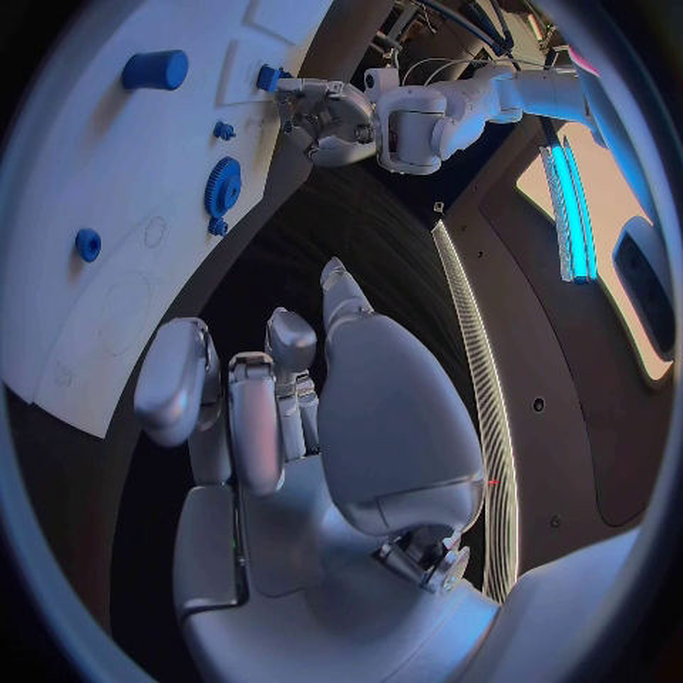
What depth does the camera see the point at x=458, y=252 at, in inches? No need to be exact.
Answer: 79
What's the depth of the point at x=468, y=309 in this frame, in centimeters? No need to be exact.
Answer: 161
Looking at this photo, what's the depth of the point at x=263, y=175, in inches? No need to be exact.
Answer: 11
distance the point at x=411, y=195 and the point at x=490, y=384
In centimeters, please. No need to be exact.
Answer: 228
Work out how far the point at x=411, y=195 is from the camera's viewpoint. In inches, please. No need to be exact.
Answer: 92
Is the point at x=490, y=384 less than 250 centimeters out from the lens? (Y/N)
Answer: Y.
